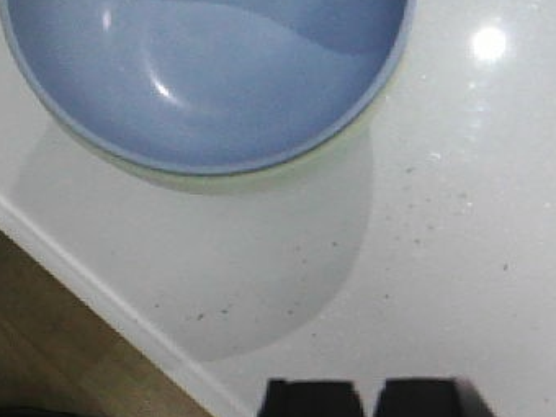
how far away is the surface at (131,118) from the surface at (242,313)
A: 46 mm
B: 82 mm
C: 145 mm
B: 82 mm

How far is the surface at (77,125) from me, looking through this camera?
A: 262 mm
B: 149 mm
A: 262 mm

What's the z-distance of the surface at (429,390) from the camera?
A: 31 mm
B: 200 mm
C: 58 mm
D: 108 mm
D: 108 mm

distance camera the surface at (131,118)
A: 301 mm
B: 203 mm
A: 301 mm

